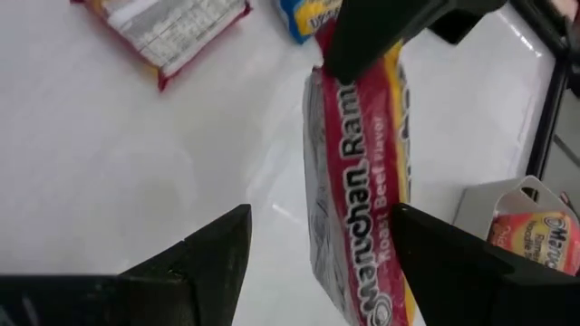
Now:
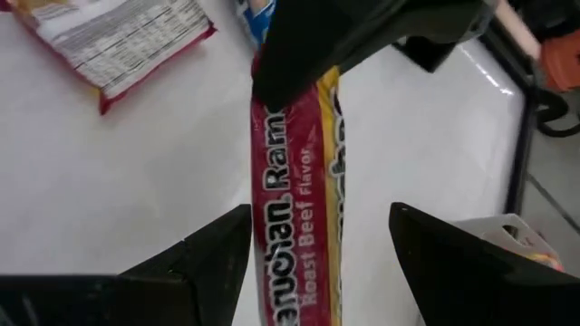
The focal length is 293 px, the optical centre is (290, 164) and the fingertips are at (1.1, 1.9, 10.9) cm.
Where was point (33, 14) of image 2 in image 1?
[103, 6]
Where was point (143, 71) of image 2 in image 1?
[193, 51]
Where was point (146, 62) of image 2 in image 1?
[195, 42]
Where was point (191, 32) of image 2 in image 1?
[231, 12]
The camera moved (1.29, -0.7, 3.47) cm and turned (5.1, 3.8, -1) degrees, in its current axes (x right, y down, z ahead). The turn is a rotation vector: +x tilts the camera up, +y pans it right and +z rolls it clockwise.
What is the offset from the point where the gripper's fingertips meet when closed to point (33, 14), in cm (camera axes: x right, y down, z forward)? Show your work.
In image 1: (103, 6)
Lens distortion: small
With the camera's turn undone = (103, 6) rotated by (-5.1, -3.8, 1) degrees = (86, 29)
Parallax in x = 86 − 33 = 53 px
Pixels from centre = 86 − 290 = -204 px
Depth = (focal length × move right − pixels from centre × move ahead) ÷ parallax = (293 × 1.29 − (-204) × 3.47) ÷ 53 = (377.97 − (-707.88)) ÷ 53 = 1085.85 ÷ 53 = 20.5 cm
Right of the camera ≈ -18.2 cm
Down from the camera ≈ -10.6 cm
From the fingertips = (right, down, depth) − fingertips = (-18.2, -10.6, 20.5) − (1.1, 1.9, 10.9) = (-19.3, -12.5, 9.6) cm
If I closed now, would that point be between the fingertips? no
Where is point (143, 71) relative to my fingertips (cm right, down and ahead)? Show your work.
In image 1: (193, 51)
Lens distortion: small
With the camera's turn undone = (193, 51) rotated by (-5.1, -3.8, 1) degrees = (176, 76)
Parallax in x = 176 − 143 = 33 px
Pixels from centre = 176 − 290 = -114 px
Depth = (focal length × move right − pixels from centre × move ahead) ÷ parallax = (293 × 1.29 − (-114) × 3.47) ÷ 33 = (377.97 − (-395.58)) ÷ 33 = 773.55 ÷ 33 = 23.4 cm
Right of the camera = (x − centre x) × depth ÷ focal length = (143 − 290) × 23.4 ÷ 293 = -11.7 cm
Down from the camera = (y − centre y) × depth ÷ focal length = (71 − 164) × 23.4 ÷ 293 = -7.4 cm
From the fingertips = (right, down, depth) − fingertips = (-11.7, -7.4, 23.4) − (1.1, 1.9, 10.9) = (-12.8, -9.3, 12.5) cm
If I closed now, would that point be between the fingertips? no
